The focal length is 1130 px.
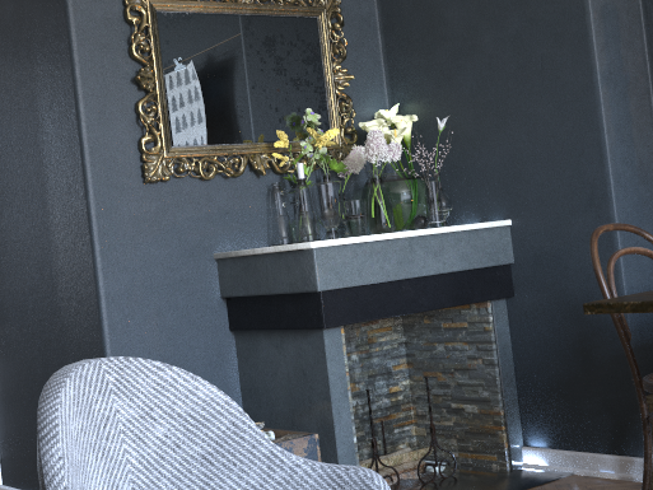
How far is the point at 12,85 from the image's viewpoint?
14.5 ft

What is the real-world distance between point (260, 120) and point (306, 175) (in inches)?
12.4

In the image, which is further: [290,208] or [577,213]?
[290,208]

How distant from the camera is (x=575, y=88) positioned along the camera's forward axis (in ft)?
13.7

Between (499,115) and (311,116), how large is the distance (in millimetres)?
742

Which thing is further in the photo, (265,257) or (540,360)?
(540,360)

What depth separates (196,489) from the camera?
1911mm

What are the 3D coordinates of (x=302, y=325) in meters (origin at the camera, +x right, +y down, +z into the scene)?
(-0.09, 0.28, 3.98)

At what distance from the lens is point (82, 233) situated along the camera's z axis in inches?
160

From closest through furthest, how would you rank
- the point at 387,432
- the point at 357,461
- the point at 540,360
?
the point at 357,461 → the point at 540,360 → the point at 387,432

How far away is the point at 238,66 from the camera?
4.43 metres

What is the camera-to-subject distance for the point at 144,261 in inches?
162

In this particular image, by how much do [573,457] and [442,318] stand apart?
75 cm

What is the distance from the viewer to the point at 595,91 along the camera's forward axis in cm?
410

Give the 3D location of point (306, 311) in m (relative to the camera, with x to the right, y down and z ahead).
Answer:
(-0.07, 0.23, 3.95)

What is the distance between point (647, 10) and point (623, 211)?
30.5 inches

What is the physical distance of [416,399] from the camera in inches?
189

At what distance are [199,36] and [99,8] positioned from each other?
1.38 feet

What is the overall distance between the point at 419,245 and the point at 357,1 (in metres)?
1.28

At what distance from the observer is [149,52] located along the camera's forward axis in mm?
4199

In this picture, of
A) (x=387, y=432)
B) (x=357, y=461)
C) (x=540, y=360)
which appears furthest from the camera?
(x=387, y=432)

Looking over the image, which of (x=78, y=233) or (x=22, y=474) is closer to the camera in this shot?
(x=78, y=233)

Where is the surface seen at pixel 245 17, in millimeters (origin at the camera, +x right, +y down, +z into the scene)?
(-325, -907, 4463)
